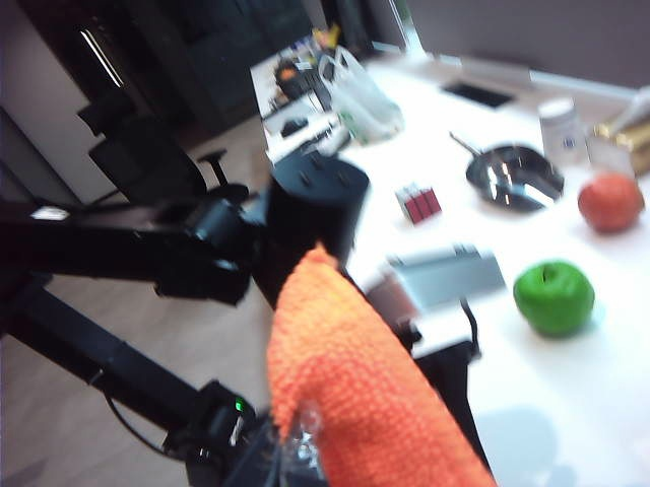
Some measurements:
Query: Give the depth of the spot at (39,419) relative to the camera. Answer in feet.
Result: roughly 8.0 ft
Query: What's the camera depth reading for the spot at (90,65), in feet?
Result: roughly 17.6 ft
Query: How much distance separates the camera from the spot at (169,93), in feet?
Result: roughly 19.1 ft
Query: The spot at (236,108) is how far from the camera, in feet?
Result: roughly 19.2 ft
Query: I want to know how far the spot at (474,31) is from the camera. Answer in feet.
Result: roughly 4.3 ft
